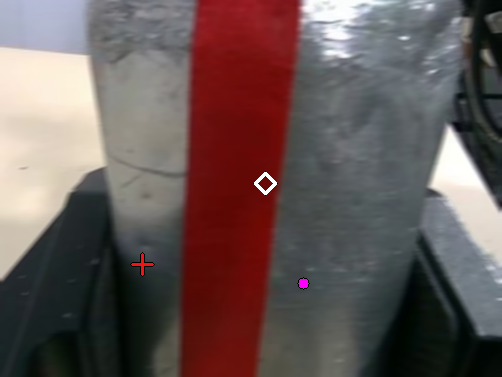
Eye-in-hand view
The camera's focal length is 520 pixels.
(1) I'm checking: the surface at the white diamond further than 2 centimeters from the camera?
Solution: Yes.
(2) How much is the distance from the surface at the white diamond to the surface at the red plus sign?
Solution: 2 centimeters.
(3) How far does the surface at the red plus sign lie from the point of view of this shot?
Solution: 7 centimeters.
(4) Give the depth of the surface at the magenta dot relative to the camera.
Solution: 6 centimeters.
